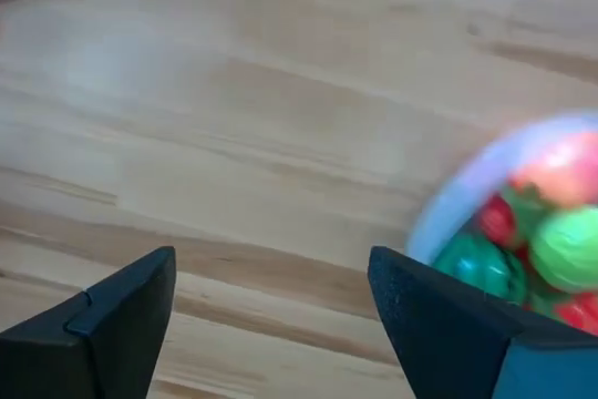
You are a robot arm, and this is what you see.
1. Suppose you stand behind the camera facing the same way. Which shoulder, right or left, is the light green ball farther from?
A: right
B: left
B
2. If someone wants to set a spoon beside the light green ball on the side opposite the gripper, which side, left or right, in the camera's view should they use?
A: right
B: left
A
